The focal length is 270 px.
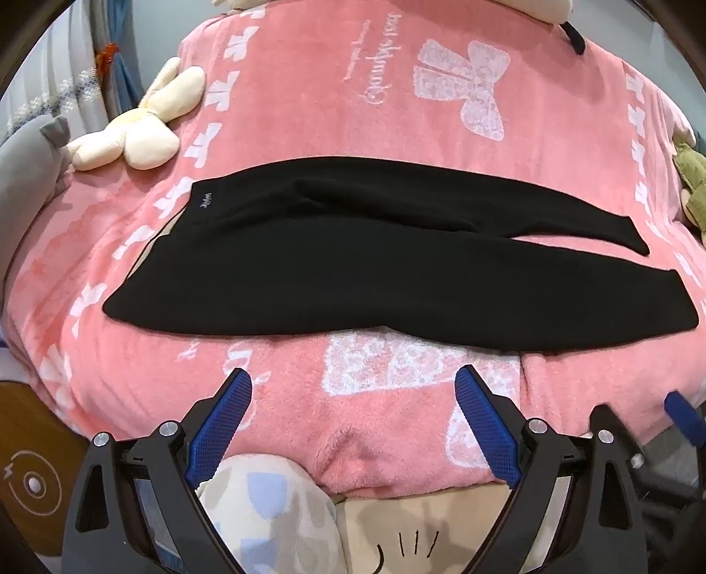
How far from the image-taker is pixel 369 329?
0.776 feet

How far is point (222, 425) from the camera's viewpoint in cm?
7.8

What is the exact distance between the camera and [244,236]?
301 mm

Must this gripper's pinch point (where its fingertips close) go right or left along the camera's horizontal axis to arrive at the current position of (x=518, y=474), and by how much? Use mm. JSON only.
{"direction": "right", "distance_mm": 46}

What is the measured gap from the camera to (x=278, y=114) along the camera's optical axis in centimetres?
46.3

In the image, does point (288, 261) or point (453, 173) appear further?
point (453, 173)

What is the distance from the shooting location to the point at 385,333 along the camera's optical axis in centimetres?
23.3

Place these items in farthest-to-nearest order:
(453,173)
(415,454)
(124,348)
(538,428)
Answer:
1. (453,173)
2. (124,348)
3. (415,454)
4. (538,428)

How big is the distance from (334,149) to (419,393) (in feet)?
1.447

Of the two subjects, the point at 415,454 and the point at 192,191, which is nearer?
the point at 415,454

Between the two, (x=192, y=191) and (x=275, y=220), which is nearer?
(x=275, y=220)

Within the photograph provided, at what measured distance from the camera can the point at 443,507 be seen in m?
0.169

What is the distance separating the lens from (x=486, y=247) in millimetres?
256

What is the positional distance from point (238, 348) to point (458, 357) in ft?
0.647

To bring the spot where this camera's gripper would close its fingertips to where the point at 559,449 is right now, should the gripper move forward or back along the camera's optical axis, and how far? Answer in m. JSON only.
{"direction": "back", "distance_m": 0.080}

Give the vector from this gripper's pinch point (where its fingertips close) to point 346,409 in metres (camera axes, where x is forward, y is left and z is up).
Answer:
(0.074, 0.005, -0.055)

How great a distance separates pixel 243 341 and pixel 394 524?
217 mm

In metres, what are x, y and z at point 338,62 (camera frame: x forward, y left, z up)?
(0.431, 0.032, 0.509)

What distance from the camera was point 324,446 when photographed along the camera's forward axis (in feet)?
0.658

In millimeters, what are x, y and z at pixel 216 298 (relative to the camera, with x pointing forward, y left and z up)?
(257, 141, -1)

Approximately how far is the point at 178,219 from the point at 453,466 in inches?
20.25

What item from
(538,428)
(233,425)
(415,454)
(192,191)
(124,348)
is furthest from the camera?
(192,191)

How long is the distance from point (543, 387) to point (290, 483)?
236 mm

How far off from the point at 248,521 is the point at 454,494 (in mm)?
167

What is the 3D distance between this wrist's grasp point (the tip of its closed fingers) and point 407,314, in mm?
108

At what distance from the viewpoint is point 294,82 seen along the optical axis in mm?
448

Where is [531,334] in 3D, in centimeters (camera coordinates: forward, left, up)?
(20.9, -16.2, -3.4)
